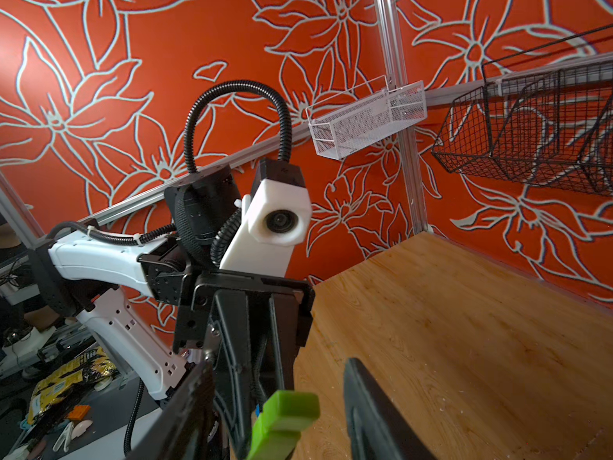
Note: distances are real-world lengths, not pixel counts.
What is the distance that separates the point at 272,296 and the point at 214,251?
0.059m

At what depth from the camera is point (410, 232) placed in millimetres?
974

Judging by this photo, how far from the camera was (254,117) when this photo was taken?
0.679 metres

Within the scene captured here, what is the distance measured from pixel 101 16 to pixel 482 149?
885 millimetres

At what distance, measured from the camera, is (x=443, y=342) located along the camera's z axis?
0.562 meters

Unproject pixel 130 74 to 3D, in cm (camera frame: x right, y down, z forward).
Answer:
(-40.8, -33.6, 55.9)

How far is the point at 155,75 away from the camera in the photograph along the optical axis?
1.892 feet

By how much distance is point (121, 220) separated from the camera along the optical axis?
637 mm

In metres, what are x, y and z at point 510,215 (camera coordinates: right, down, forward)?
(0.466, -0.031, 0.661)

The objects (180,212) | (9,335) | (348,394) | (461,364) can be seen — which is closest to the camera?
(348,394)

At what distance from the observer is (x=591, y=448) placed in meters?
0.383

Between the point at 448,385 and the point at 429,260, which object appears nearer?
the point at 448,385

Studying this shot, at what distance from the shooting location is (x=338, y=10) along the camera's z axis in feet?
2.218

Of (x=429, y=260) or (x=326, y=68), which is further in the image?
(x=429, y=260)

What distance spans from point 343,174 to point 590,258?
0.539 metres

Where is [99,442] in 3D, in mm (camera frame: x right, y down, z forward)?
(-473, 453, 560)

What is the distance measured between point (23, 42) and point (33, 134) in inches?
6.84

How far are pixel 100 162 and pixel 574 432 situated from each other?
0.970 meters

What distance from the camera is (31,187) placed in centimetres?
55.3

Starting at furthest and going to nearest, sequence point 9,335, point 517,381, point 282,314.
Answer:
point 9,335 > point 517,381 > point 282,314

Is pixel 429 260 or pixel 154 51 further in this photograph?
pixel 429 260

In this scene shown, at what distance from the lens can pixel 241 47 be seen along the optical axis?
62.3 centimetres

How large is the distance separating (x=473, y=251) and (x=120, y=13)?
1.022 meters
